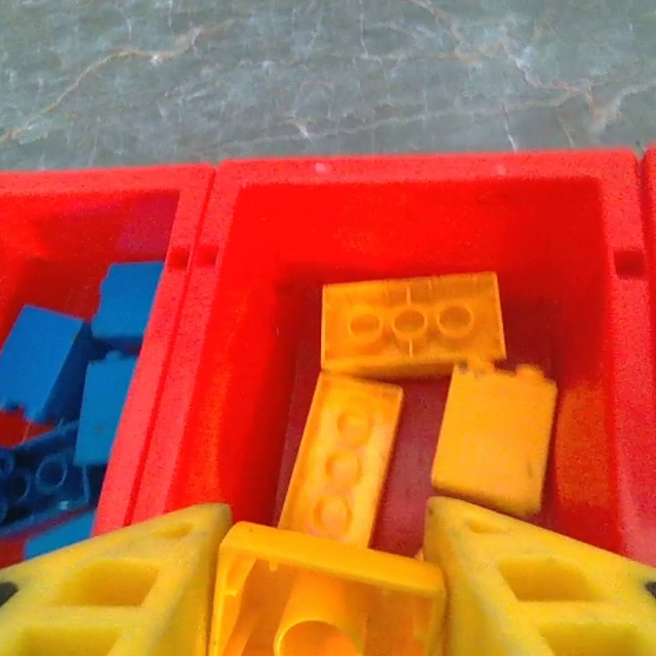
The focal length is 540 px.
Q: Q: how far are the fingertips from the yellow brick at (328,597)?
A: Around 0.7 inches.
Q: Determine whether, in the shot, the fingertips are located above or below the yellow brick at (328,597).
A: Above.
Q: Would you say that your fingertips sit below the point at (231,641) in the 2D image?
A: No.
